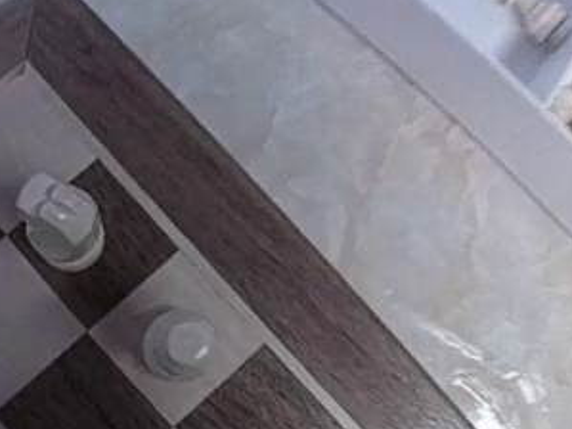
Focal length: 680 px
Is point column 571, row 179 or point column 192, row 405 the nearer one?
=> Point column 192, row 405.
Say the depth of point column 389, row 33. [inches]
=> About 8.0 inches.
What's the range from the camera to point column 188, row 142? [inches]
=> About 6.7 inches.
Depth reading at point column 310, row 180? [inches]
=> About 7.9 inches.
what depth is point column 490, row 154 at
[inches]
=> About 8.5 inches.
